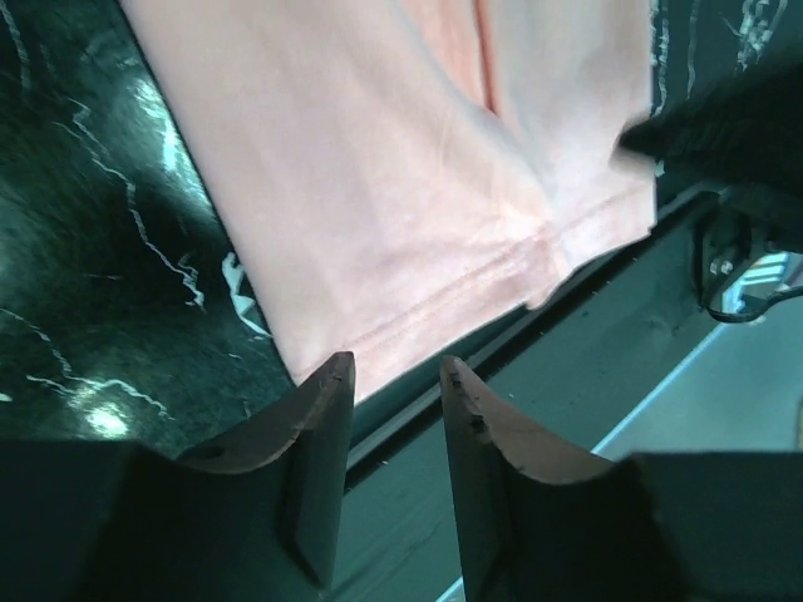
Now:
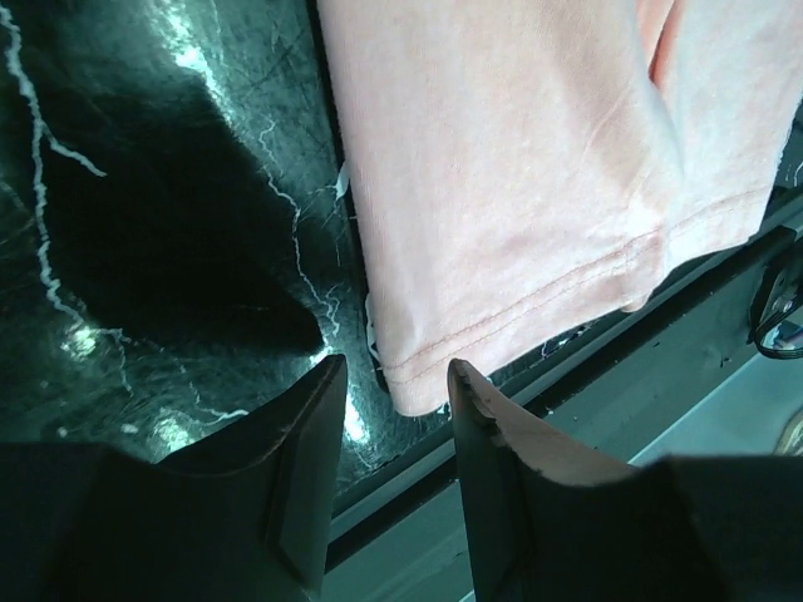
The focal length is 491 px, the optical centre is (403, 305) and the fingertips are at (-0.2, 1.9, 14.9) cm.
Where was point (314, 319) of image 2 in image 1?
[173, 287]
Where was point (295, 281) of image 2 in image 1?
[142, 250]
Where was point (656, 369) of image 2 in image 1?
[596, 343]
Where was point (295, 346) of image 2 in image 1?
[159, 315]
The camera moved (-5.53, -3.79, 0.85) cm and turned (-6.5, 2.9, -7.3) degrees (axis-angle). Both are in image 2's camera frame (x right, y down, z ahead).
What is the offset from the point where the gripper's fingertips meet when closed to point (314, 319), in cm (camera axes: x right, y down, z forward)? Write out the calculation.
Match in image 1: (173, 287)
Lens distortion: small
With the camera's turn undone = (173, 287) rotated by (6.5, -2.9, 7.3) degrees = (146, 198)
Parallax in x = 146 - 314 = -168 px
Pixels from centre = 146 - 403 = -257 px
Depth = (focal length · move right - pixels from centre · move ahead) / parallax = (491 · (-5.53) - (-257) · 0.85) / (-168) = (-2715.23 - (-218.45)) / (-168) = -2496.78 / (-168) = 14.9 cm
Right of the camera = (x - centre x) · depth / focal length = (314 - 403) · 14.9 / 491 = -2.7 cm
Down from the camera = (y - centre y) · depth / focal length = (319 - 305) · 14.9 / 491 = 0.4 cm
From the fingertips = (right, down, depth) - fingertips = (-2.7, 0.4, 14.9) - (-0.2, 1.9, 14.9) = (-2.5, -1.5, 0.0) cm
Is that point where the fingertips would close? maybe
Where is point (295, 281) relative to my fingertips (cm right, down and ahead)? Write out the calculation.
Match in image 1: (142, 250)
Lens distortion: small
With the camera's turn undone = (142, 250) rotated by (6.5, -2.9, 7.3) degrees = (116, 154)
Parallax in x = 116 - 295 = -179 px
Pixels from centre = 116 - 403 = -287 px
Depth = (focal length · move right - pixels from centre · move ahead) / parallax = (491 · (-5.53) - (-287) · 0.85) / (-179) = (-2715.23 - (-243.95)) / (-179) = -2471.28 / (-179) = 13.8 cm
Right of the camera = (x - centre x) · depth / focal length = (295 - 403) · 13.8 / 491 = -3.0 cm
Down from the camera = (y - centre y) · depth / focal length = (281 - 305) · 13.8 / 491 = -0.7 cm
From the fingertips = (right, down, depth) - fingertips = (-3.0, -0.7, 13.8) - (-0.2, 1.9, 14.9) = (-2.8, -2.6, -1.1) cm
Is that point where the fingertips would close? no
